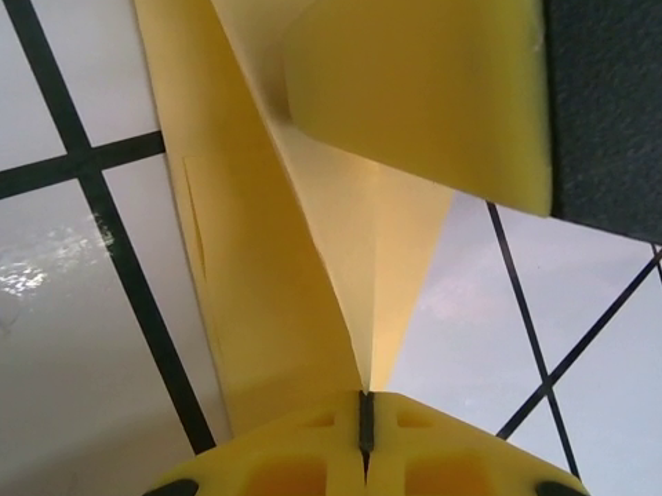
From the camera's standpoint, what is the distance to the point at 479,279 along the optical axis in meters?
0.15

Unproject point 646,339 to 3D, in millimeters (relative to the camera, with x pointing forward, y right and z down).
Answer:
(211, 125, 36)

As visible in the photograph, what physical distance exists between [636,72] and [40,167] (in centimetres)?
8.2

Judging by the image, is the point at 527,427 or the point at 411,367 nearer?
the point at 411,367

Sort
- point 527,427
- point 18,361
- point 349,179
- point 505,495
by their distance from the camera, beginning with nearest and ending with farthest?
1. point 505,495
2. point 18,361
3. point 349,179
4. point 527,427

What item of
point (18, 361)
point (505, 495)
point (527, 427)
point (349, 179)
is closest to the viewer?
point (505, 495)

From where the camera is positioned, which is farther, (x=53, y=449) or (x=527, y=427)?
(x=527, y=427)

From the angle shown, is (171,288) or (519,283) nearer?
(171,288)

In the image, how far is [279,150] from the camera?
0.351 ft

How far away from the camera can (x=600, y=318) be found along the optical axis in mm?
189

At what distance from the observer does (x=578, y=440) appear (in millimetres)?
174

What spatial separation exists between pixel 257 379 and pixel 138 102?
0.06 m

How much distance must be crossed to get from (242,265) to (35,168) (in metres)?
0.04

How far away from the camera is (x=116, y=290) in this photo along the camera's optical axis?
3.58 inches

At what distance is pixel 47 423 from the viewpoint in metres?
0.08

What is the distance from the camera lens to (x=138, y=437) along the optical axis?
92 millimetres

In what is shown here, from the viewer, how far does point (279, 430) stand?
0.08 metres

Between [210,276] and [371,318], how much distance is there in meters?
0.04

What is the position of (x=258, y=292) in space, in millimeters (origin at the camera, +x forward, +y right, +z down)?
(106, -14, 8)

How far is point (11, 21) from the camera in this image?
0.08 meters

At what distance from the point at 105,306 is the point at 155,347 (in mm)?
11

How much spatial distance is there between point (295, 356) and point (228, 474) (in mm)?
42

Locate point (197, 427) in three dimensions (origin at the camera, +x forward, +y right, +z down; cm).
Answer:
(9.8, -2.3, 3.1)
